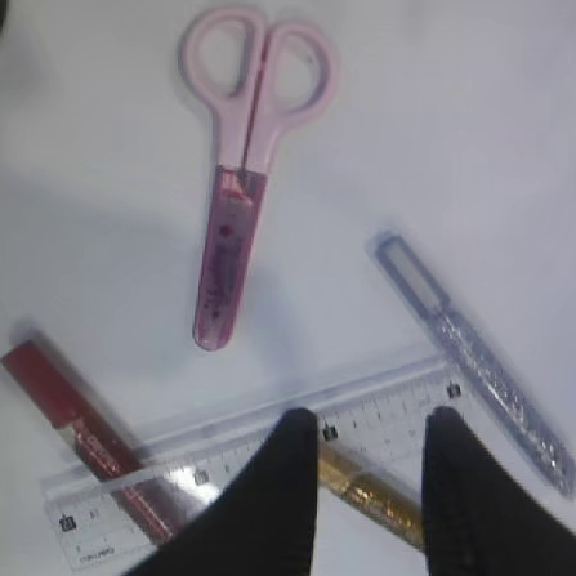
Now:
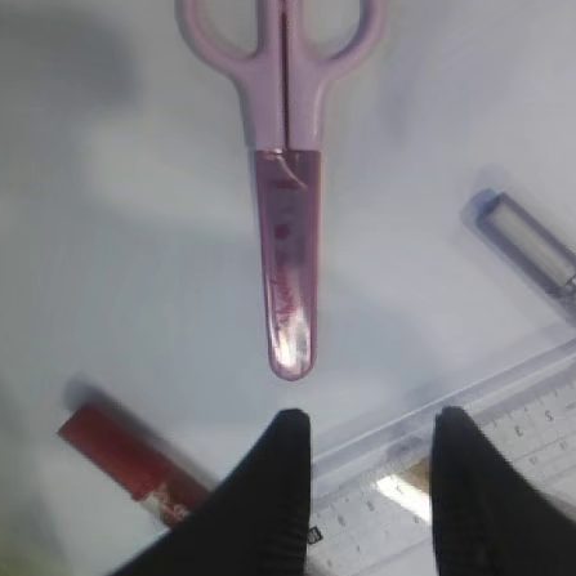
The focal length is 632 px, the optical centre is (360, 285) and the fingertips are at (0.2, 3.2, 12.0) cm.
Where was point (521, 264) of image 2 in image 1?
[403, 290]
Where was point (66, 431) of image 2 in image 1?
[6, 360]
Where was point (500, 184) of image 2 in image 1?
[397, 229]
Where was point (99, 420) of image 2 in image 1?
[38, 355]
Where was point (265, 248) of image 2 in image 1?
[208, 241]
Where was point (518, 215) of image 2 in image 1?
[406, 253]
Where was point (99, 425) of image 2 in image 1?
[37, 359]
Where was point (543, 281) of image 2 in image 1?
[417, 306]
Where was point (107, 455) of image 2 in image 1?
[38, 387]
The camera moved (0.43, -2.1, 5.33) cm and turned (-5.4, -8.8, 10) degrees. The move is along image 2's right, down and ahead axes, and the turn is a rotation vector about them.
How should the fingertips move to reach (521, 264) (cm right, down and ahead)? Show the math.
Match in image 1: (403, 290)
Lens distortion: small
Corrected for the turn = (403, 290) rotated by (5.4, 8.8, -10) degrees = (497, 214)
Disparity in y = 214 - 264 = -50 px
Pixels from centre = 214 - 285 = -71 px
Depth = (focal length * move down - pixels from centre * move ahead) / disparity = (632 * (-2.1) - (-71) * 5.33) / (-50) = (-1327.2 - (-378.43)) / (-50) = -948.77 / (-50) = 19.0 cm
Right of the camera = (x - centre x) * depth / focal length = (521 - 360) * 19.0 / 632 = 4.8 cm
Down from the camera = (y - centre y) * depth / focal length = (264 - 285) * 19.0 / 632 = -0.6 cm
From the fingertips = (right, down, depth) - fingertips = (4.8, -0.6, 19.0) - (0.2, 3.2, 12.0) = (4.6, -3.8, 7.0) cm
Between the fingers? no
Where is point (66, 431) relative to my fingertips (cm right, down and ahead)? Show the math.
Match in image 1: (6, 360)
Lens distortion: small
Corrected for the turn = (6, 360) rotated by (5.4, 8.8, -10) degrees = (138, 345)
Disparity in y = 345 - 431 = -86 px
Pixels from centre = 345 - 285 = 60 px
Depth = (focal length * move down - pixels from centre * move ahead) / disparity = (632 * (-2.1) - 60 * 5.33) / (-86) = (-1327.2 - 319.8) / (-86) = -1647 / (-86) = 19.2 cm
Right of the camera = (x - centre x) * depth / focal length = (66 - 360) * 19.2 / 632 = -8.9 cm
Down from the camera = (y - centre y) * depth / focal length = (431 - 285) * 19.2 / 632 = 4.4 cm
From the fingertips = (right, down, depth) - fingertips = (-8.9, 4.4, 19.2) - (0.2, 3.2, 12.0) = (-9.1, 1.2, 7.2) cm
Between the fingers? no
